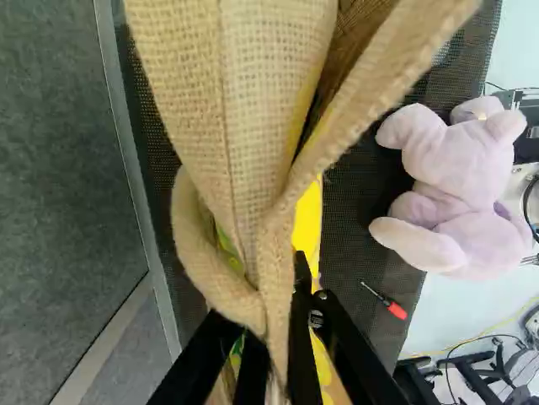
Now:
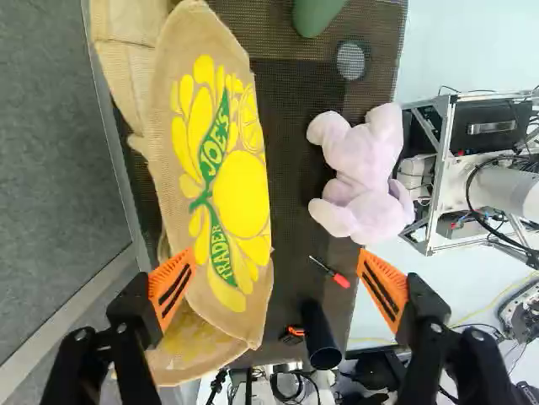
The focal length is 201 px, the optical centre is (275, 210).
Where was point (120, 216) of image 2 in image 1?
[134, 240]
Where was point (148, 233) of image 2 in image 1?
[168, 254]
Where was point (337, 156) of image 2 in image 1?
[430, 164]
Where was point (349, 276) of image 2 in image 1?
[406, 305]
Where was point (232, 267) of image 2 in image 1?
hidden
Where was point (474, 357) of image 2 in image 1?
on the gripper
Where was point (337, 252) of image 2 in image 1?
[393, 278]
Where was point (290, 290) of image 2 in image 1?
hidden
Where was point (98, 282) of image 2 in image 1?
[108, 335]
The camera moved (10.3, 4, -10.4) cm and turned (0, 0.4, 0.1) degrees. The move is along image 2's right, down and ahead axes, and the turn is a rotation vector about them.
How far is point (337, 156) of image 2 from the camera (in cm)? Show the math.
Match in image 1: (430, 164)
Lens distortion: small
Without the rotation = (430, 164) rotated by (0, -0.4, -0.1) degrees = (428, 164)
Disparity in x = 428 - 337 = 91 px
Pixels from centre = 428 - 275 = 153 px
Depth = (focal length * move right - pixels from centre * move ahead) / disparity = (201 * 10.3 - 153 * (-10.4)) / 91 = (2070.3 - (-1591.2)) / 91 = 3661.5 / 91 = 40.2 cm
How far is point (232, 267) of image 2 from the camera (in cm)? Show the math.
Match in image 1: hidden, so can't triangulate
Depth by eye ≈ 33.0 cm
